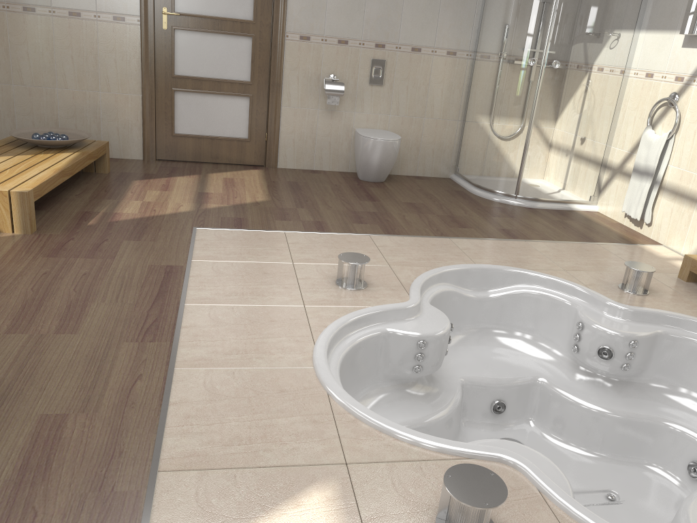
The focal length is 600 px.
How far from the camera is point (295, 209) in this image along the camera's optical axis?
392 centimetres

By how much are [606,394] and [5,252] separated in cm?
288

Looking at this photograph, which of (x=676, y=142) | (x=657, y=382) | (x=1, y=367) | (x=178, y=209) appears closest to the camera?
(x=1, y=367)

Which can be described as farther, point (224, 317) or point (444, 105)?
point (444, 105)

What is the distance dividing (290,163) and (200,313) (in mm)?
2851

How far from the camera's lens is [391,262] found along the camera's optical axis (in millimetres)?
3160

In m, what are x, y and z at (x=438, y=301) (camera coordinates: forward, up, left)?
(3.02, -0.20, -0.45)

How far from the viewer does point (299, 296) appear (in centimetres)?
264

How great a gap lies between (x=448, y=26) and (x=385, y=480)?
417 centimetres

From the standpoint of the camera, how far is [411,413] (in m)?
2.58

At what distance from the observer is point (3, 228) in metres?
3.00

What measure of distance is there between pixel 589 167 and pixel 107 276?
357 cm

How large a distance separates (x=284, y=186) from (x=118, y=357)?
2.61 m

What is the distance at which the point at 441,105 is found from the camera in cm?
510

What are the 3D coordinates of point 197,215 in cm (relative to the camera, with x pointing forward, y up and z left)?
(359, 27, 90)

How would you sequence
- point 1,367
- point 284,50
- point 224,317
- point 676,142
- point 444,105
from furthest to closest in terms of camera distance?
point 444,105 → point 284,50 → point 676,142 → point 224,317 → point 1,367

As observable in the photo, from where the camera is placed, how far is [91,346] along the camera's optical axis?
208cm

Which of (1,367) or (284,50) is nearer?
(1,367)

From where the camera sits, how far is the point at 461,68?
5019mm

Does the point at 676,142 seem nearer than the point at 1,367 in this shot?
No

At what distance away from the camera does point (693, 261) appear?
3287 mm

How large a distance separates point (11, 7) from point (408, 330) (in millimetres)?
3798

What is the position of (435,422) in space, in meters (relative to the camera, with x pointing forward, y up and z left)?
(2.58, -0.69, -0.37)
